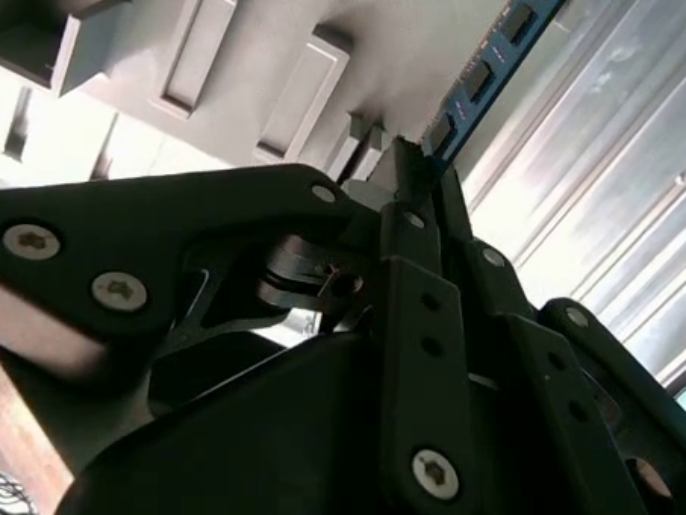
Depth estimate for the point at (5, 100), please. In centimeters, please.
27.2

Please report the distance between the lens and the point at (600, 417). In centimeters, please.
8.7

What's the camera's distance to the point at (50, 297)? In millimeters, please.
72

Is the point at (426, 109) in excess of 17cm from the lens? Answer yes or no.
yes

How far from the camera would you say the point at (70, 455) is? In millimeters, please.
69

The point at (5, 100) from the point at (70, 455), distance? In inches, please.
10.0

